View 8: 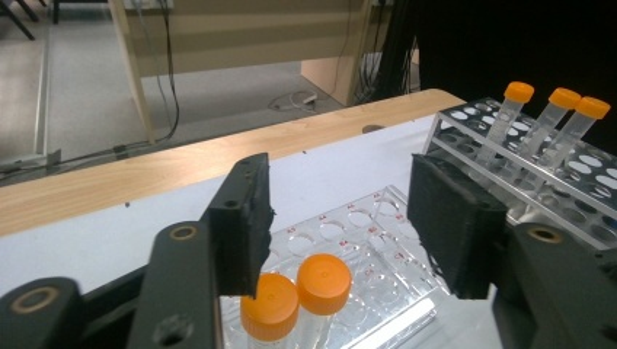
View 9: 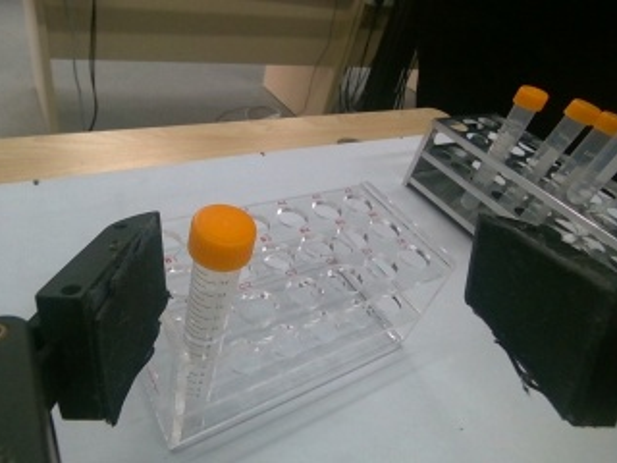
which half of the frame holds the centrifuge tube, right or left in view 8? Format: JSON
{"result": "right"}
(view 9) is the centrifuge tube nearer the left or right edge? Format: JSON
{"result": "right"}
